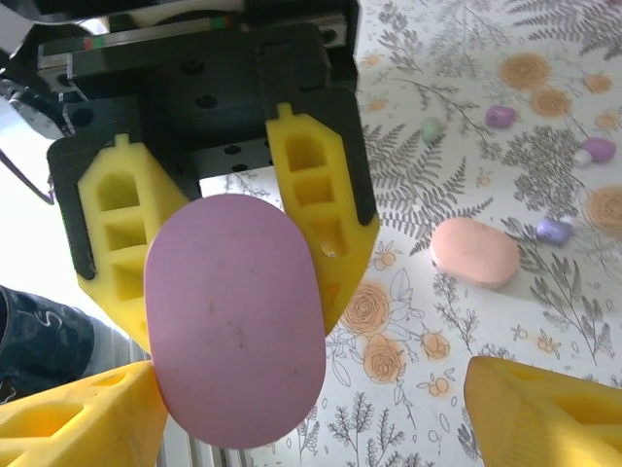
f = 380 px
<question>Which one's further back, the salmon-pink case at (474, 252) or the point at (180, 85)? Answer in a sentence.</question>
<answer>Comparing how far the salmon-pink case at (474, 252) and the point at (180, 85) are from the camera, the farther is the salmon-pink case at (474, 252).</answer>
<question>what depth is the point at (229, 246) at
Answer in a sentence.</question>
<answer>The point at (229, 246) has a depth from the camera of 0.089 meters.</answer>
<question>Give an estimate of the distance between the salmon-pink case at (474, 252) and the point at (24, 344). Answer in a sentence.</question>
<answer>Measured point to point, the salmon-pink case at (474, 252) and the point at (24, 344) are 0.326 meters apart.</answer>
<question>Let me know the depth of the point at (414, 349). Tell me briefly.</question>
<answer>The point at (414, 349) is at a depth of 0.269 meters.</answer>
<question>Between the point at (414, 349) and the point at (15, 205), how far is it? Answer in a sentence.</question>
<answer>A straight line from the point at (15, 205) to the point at (414, 349) would be 0.479 meters long.</answer>
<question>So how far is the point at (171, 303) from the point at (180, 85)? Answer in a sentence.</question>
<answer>The point at (171, 303) and the point at (180, 85) are 0.064 meters apart.</answer>
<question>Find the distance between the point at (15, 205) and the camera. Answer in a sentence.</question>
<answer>Relative to the camera, the point at (15, 205) sits at a depth of 0.448 meters.</answer>
